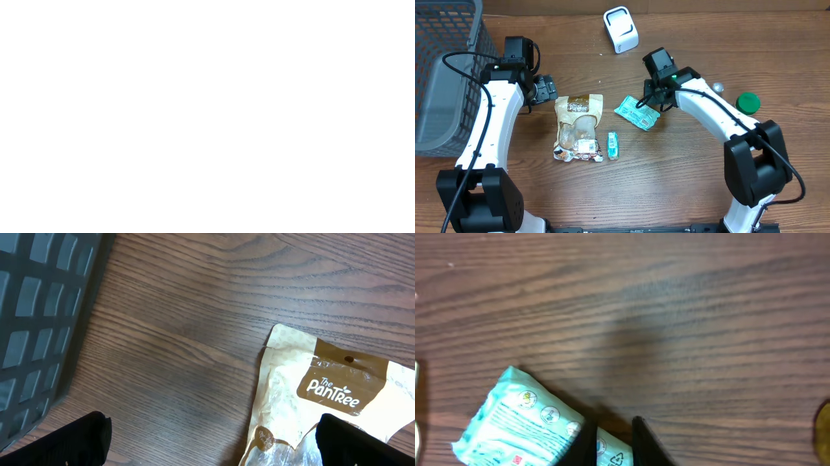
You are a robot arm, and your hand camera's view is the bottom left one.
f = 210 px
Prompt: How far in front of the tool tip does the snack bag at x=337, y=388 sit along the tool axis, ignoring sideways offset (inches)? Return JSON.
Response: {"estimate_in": 3.7}

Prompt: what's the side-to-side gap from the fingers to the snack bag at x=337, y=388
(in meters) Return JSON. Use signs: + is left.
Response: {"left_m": -0.125}

